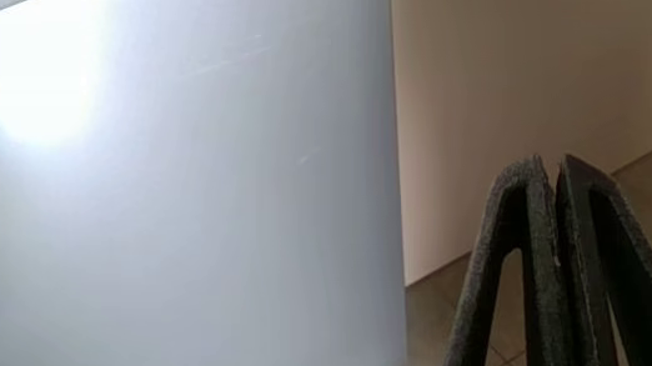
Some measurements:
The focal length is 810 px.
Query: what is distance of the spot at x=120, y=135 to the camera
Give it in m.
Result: 0.766
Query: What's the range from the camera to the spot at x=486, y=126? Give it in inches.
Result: 45.2
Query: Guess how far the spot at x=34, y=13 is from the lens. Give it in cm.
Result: 67.0
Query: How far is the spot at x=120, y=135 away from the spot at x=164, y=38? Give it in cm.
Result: 9.8
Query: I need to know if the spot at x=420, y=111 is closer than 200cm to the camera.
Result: Yes.
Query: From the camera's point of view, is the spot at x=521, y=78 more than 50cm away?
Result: Yes.
